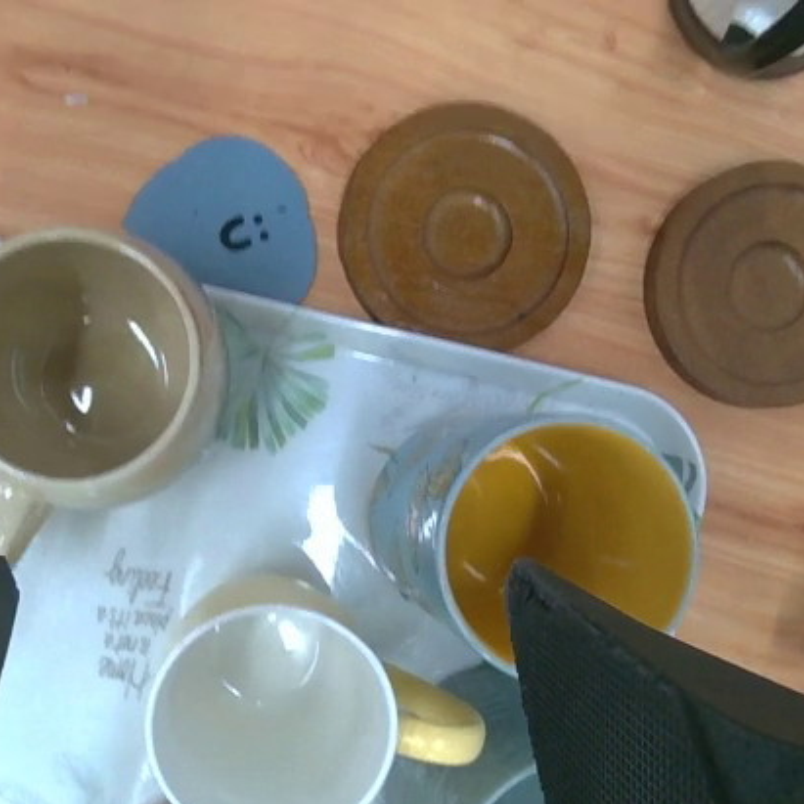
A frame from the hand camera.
Q1. To remove the grey-blue coaster at column 220, row 210 from the shot by discarding one half, left or right, which half goes?
[a] left [b] right
A1. [a]

Q2. Which half, top or bottom, does the grey-blue coaster at column 220, row 210 occupy after the frame is given a three-quarter turn clockwise?
[a] top [b] bottom
A2. [b]

Q3. Suppose the image is mirrored so that its left and right trade places. Is the smooth dark brown coaster at column 697, row 40 then on the left or right side?
[a] left [b] right
A3. [a]

Q4. Starting at the middle of the photo, does the path to the smooth dark brown coaster at column 697, row 40 head away from or towards the left border?
[a] away from [b] towards
A4. [a]

